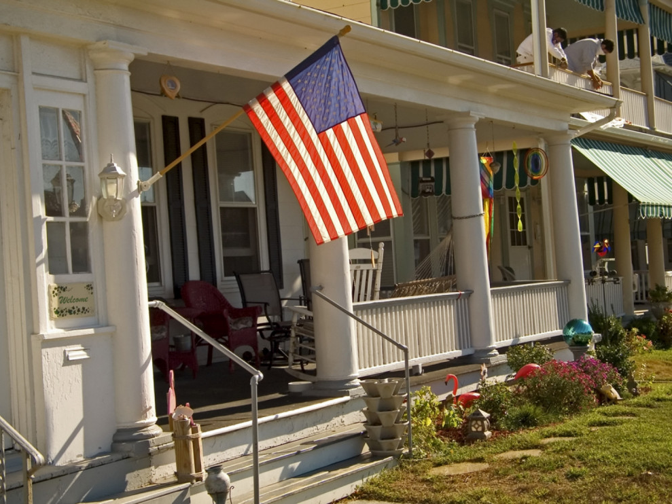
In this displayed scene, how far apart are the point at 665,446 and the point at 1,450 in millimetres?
5597

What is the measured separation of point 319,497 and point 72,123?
332 cm

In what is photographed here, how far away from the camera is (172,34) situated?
696 cm

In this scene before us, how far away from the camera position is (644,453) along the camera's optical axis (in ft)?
25.2

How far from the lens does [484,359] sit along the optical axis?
10.5m

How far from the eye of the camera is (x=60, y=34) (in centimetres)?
604

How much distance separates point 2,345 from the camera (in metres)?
5.92

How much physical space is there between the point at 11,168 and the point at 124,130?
0.83 m

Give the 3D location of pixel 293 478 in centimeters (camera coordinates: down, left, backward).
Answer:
(177, 33, -693)

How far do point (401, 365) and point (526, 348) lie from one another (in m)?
2.32

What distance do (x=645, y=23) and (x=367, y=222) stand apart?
40.1ft

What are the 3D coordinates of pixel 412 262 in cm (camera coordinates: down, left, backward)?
(19, -136, -1575)

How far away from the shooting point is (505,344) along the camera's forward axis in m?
11.1

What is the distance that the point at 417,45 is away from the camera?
356 inches

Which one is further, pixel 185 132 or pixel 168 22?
pixel 185 132

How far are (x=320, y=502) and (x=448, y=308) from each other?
12.5 feet

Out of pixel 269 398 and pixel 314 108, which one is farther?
pixel 269 398

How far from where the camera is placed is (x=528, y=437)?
857 centimetres

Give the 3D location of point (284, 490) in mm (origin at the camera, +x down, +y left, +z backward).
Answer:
(1764, 382, -6582)

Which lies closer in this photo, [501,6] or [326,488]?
[326,488]

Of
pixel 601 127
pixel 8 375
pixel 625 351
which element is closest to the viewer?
pixel 8 375

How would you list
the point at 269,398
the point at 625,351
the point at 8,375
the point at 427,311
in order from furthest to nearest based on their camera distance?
the point at 625,351 → the point at 427,311 → the point at 269,398 → the point at 8,375

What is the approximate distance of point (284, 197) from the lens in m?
11.7
